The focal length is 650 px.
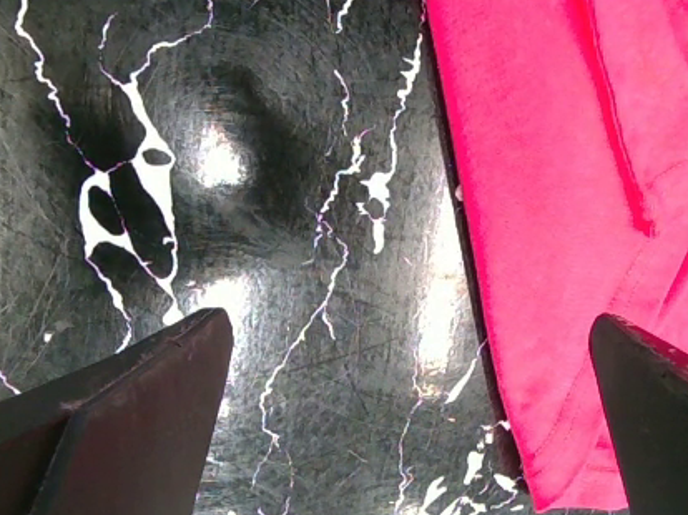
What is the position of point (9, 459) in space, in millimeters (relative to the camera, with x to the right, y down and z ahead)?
(-36, 22, 75)

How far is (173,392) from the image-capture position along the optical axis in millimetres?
120

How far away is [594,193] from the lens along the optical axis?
227 mm

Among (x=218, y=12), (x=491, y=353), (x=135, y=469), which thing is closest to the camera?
(x=135, y=469)

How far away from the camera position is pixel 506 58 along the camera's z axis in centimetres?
20.0

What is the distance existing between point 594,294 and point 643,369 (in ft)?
0.438

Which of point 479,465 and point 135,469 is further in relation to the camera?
point 479,465

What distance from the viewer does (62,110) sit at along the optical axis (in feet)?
0.563

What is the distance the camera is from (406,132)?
204 millimetres

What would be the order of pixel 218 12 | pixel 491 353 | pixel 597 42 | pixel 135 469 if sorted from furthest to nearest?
pixel 491 353
pixel 597 42
pixel 218 12
pixel 135 469

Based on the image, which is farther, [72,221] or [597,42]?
[597,42]

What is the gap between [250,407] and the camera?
0.213 meters

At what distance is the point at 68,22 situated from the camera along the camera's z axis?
0.167m

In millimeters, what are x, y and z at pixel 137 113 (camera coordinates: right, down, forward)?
(-54, -38, 177)

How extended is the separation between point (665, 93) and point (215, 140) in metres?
0.157

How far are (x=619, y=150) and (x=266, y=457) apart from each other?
6.41 inches

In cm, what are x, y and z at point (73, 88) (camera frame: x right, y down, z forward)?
(-6.8, -4.3, 17.1)

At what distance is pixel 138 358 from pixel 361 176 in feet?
0.347

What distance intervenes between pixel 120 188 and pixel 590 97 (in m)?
0.153

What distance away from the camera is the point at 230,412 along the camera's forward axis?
21.1 cm

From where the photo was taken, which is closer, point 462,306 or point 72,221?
point 72,221

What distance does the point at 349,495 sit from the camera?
0.775ft

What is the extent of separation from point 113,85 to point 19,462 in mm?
120
